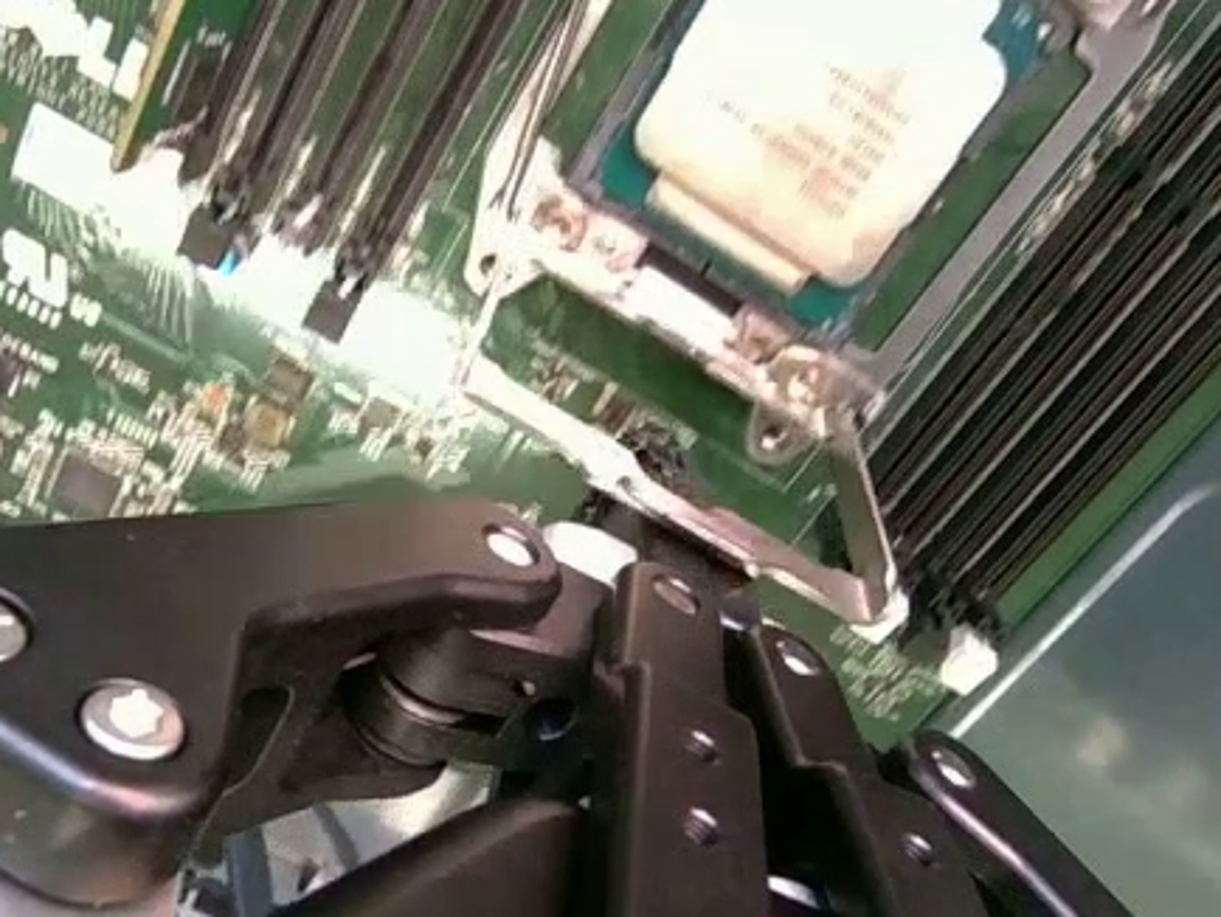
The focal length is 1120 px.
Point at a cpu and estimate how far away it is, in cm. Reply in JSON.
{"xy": [851, 74], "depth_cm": 15.9}
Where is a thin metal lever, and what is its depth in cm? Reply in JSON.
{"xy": [867, 510], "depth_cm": 19.2}
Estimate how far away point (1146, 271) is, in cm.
17.7
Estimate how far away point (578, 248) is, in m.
0.175
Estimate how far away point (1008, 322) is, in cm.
18.3
